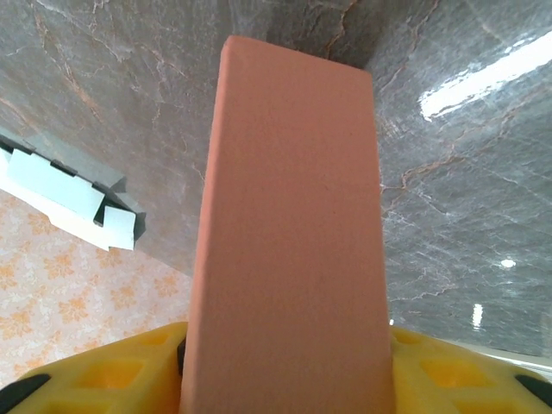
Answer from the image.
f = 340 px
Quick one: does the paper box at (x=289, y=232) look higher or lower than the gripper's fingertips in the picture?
higher
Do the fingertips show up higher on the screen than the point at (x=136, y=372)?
yes
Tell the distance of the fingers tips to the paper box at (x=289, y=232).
38 mm
